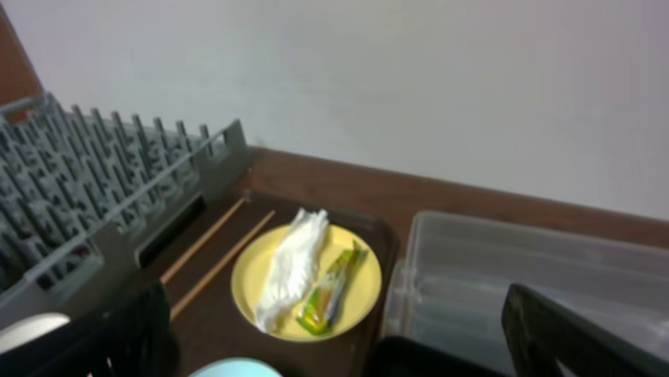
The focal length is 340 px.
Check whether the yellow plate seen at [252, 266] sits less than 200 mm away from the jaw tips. No.
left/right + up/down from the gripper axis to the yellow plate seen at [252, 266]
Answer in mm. Move 107 mm left and 213 mm down.
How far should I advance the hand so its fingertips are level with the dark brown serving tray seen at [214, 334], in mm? Still 203 mm.
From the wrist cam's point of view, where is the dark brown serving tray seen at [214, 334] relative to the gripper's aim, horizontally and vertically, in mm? 132 mm left and 236 mm down, roughly.
